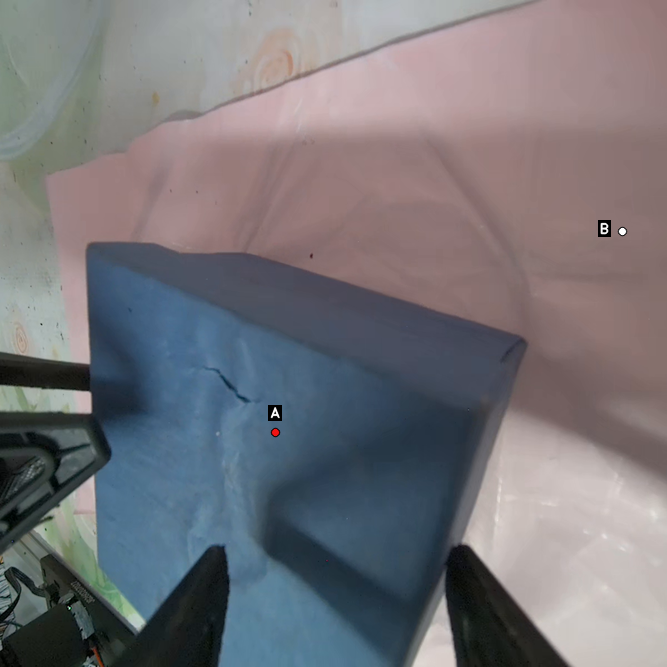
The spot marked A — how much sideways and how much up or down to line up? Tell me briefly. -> 1.4 cm to the left and 2.9 cm up.
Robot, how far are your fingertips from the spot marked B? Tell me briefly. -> Around 11.7 cm to the spot marked B.
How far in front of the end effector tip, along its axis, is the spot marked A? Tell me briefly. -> 1.4 cm in the pointing direction.
